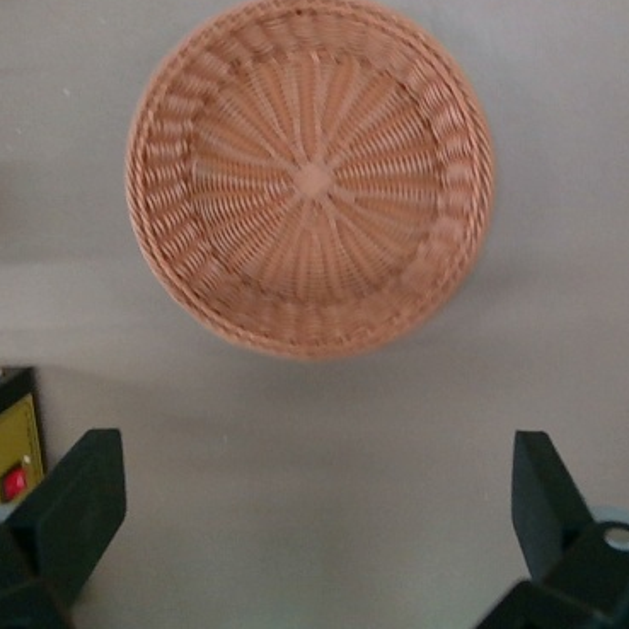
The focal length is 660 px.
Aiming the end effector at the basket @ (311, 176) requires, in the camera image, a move up.
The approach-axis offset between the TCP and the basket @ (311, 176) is 16.3 inches.
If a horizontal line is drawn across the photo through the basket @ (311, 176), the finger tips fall below it.
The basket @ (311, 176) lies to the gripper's left.
